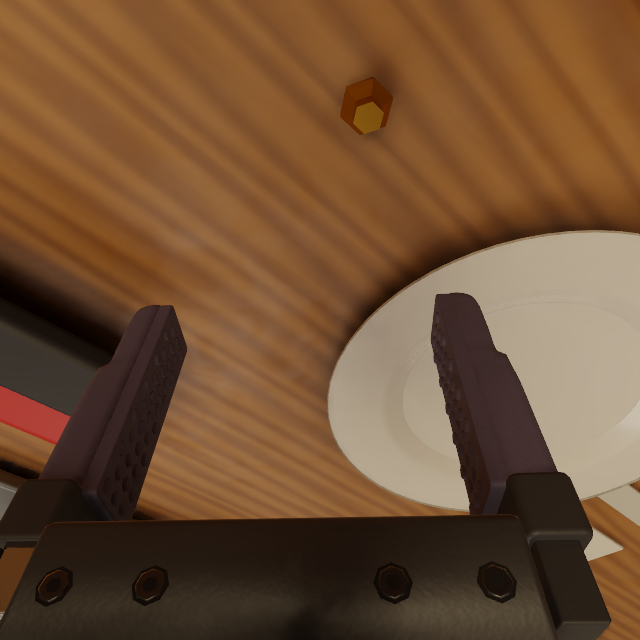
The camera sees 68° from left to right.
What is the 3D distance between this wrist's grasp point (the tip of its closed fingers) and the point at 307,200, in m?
0.105

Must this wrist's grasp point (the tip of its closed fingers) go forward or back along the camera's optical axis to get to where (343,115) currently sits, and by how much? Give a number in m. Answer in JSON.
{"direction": "forward", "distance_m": 0.060}

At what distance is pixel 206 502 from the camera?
1.301 feet

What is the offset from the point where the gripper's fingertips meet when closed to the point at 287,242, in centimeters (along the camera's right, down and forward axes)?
(-1.2, -3.9, 10.3)

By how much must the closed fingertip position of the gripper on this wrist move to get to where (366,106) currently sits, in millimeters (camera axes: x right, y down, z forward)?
(21, -80, 47)

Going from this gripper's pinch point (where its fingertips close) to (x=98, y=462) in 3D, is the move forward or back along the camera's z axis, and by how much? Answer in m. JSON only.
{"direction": "back", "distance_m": 0.041}

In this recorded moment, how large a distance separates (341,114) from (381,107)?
0.058 feet

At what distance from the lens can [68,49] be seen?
7.11 inches

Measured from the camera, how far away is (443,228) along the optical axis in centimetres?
22.7

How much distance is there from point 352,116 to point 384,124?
0.015 metres

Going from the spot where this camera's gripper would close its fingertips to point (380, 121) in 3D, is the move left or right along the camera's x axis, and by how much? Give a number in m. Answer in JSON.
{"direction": "right", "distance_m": 0.027}

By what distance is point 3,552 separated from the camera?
76 mm

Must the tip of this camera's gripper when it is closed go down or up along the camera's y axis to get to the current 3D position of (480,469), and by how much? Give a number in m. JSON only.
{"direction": "down", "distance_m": 0.027}

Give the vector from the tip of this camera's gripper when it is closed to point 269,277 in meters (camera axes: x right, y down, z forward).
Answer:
(-0.022, -0.023, 0.117)

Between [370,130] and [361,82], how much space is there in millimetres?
19

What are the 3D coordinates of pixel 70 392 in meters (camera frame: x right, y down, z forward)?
(-0.120, 0.035, 0.228)

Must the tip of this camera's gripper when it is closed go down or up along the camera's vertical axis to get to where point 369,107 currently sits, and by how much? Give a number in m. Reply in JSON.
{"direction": "up", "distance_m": 0.080}

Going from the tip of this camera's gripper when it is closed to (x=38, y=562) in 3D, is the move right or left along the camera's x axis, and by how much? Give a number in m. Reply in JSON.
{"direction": "left", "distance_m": 0.035}

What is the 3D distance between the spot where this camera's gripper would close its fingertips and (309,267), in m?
0.116

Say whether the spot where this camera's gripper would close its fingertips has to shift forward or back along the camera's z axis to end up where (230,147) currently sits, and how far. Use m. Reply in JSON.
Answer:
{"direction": "forward", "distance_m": 0.074}
